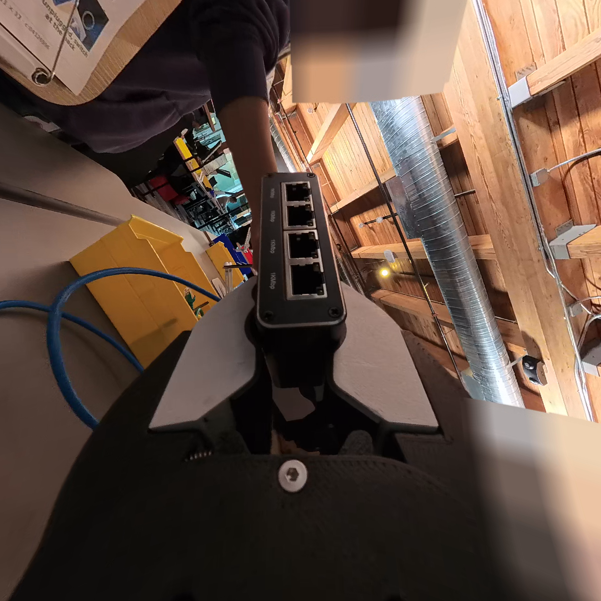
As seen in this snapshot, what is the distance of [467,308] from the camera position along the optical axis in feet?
8.894

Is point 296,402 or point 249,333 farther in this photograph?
point 296,402

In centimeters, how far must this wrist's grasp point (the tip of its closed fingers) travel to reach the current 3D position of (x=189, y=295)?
30.5

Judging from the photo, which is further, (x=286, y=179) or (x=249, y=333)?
(x=286, y=179)

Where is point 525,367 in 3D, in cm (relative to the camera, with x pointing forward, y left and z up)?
(253.4, -226.4, -66.9)

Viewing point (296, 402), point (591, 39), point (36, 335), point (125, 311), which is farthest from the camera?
point (591, 39)

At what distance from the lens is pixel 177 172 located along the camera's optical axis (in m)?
3.854

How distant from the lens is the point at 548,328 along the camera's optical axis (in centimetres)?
233.9

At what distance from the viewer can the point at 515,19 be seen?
181.3 cm

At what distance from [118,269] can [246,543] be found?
304 millimetres

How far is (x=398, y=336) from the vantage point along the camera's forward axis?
9.0cm

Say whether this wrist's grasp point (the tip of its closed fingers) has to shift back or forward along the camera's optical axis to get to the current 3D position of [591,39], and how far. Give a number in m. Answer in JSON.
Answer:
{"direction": "forward", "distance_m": 1.273}

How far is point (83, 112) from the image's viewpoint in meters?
0.427

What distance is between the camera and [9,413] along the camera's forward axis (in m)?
0.184

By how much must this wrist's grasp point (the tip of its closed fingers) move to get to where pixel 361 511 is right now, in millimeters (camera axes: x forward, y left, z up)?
(-99, -11, -47)

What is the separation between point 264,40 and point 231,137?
0.382 feet

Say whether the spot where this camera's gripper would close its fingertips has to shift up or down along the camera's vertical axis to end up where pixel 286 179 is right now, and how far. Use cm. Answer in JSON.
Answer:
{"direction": "up", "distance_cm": 5.1}

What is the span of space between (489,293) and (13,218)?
4.299m

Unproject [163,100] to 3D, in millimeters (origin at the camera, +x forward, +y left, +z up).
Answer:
(421, 229, 334)

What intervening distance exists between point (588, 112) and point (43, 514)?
3095 mm

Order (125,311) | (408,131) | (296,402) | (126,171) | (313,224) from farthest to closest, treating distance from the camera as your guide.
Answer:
(408,131) > (126,171) > (125,311) > (296,402) > (313,224)

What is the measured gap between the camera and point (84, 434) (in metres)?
0.226

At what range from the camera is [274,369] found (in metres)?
0.103

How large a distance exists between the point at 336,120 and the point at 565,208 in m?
3.433

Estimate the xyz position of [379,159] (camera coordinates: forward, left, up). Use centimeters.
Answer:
(413.5, -130.1, 231.2)

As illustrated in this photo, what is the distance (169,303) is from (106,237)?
113mm

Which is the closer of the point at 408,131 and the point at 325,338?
the point at 325,338
